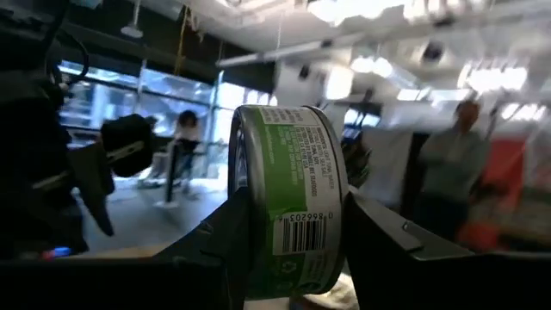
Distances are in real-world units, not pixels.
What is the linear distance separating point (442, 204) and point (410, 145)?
213.6 centimetres

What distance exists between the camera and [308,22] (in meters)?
3.40

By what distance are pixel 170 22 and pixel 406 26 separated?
10.557 ft

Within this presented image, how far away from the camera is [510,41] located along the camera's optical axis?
2.86 metres

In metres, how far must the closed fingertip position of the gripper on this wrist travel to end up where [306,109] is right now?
0.04

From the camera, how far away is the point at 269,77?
492.6 centimetres

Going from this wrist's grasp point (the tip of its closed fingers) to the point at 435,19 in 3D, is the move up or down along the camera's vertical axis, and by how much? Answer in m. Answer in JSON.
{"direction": "up", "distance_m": 1.314}

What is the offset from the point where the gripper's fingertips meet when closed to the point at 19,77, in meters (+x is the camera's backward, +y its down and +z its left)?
(-0.102, -0.076, 0.205)

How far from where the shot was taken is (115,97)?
3.96 meters

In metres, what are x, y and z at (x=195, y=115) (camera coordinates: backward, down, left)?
(-4.336, -0.585, 1.227)

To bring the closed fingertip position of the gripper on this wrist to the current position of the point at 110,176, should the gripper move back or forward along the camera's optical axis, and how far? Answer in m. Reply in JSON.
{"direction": "forward", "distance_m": 0.138}

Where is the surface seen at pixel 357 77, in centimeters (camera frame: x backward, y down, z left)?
(-438.3, -118.5, -130.3)

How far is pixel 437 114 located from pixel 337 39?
6.050 ft

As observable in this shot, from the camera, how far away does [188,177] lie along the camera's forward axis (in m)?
4.21

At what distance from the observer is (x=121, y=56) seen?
3.93 meters

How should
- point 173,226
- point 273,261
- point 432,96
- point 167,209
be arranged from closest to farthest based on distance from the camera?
point 273,261 < point 173,226 < point 167,209 < point 432,96

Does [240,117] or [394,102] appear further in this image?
[394,102]

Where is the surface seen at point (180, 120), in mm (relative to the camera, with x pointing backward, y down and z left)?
(-4246, -495, 1423)

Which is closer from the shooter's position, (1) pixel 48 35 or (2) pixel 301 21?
(1) pixel 48 35

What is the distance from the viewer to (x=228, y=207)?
0.278ft

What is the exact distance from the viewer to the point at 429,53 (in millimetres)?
3362

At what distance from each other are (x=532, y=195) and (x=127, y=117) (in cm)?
420.3

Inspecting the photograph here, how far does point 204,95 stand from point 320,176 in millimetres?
4626

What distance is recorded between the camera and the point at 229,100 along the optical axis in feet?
15.09

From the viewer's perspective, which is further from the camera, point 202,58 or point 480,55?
point 202,58

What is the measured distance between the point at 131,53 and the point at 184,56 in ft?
2.41

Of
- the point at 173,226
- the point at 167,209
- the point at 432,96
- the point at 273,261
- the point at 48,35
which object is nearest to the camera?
the point at 273,261
